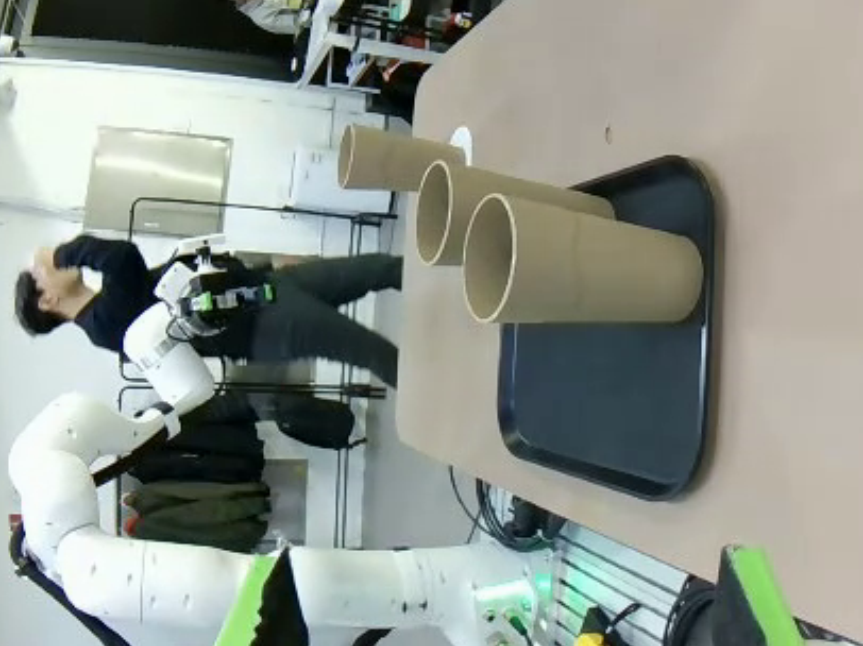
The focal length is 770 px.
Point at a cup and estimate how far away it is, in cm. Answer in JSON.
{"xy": [543, 262], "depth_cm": 47.8}
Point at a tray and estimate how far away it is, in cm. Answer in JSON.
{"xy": [604, 404], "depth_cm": 65.7}
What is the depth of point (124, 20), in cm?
388.4
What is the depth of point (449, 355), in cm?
101.0
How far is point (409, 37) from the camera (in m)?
3.172
